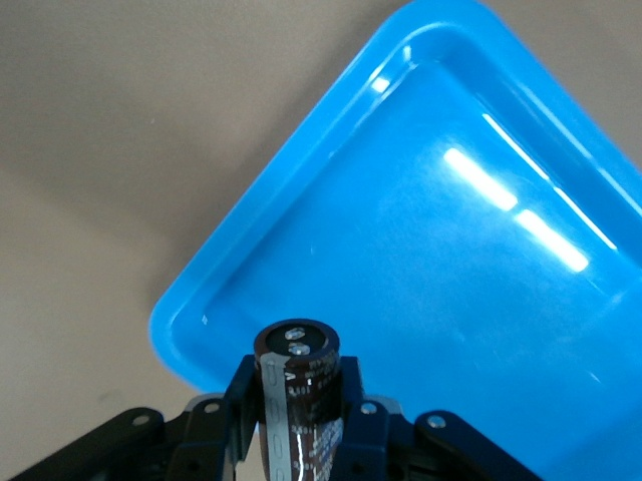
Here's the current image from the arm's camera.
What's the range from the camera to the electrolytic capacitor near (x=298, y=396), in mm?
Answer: 126 millimeters
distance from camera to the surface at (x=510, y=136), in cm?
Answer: 21.2 centimeters
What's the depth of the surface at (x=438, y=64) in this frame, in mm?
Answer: 202 millimeters
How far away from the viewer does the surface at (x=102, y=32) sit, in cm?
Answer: 20.9 centimeters
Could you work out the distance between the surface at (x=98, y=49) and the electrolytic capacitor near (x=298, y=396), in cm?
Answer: 21.3 centimeters
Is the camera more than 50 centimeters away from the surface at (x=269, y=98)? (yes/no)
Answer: No
